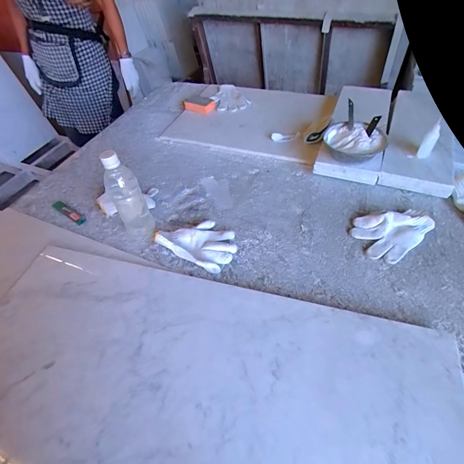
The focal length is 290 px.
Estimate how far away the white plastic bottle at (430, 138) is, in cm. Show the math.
Edge pixels: (441, 118), (420, 159)
Physical size ~ 10.9 cm
Size in pixels = sqrt((441 - 420)**2 + (159 - 118)**2) = 46 px
Depth = focal length * physical size / size in pixels = 290 * 10.9 / 46 = 68.7 cm
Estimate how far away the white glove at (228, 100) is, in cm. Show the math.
Edge pixels: (220, 85), (243, 109)
Physical size ~ 12.2 cm
Size in pixels = sqrt((243 - 220)**2 + (109 - 85)**2) = 33 px
Depth = focal length * physical size / size in pixels = 290 * 12.2 / 33 = 107.2 cm
